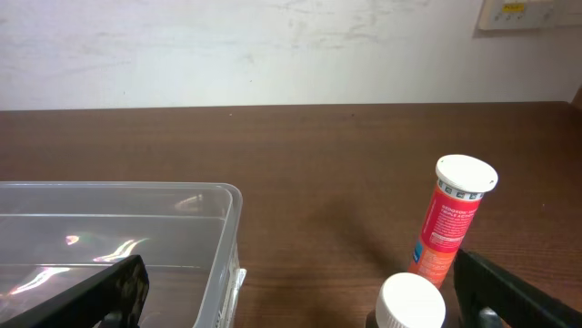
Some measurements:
> lateral offset of the container near 75,224 from the gripper fingers? Use a full sentence.
In the left-right direction, the container near 75,224 is displaced from the claw by 7.2 inches to the left.
> Fingertips to the white cap near 464,172: how far? Use a full sentence.
Measured at the fingertips, my distance to the white cap near 464,172 is 5.3 inches.
> Quick one: depth of the container near 75,224? Use a full sentence.
Measured from the camera, the container near 75,224 is 9.8 inches away.
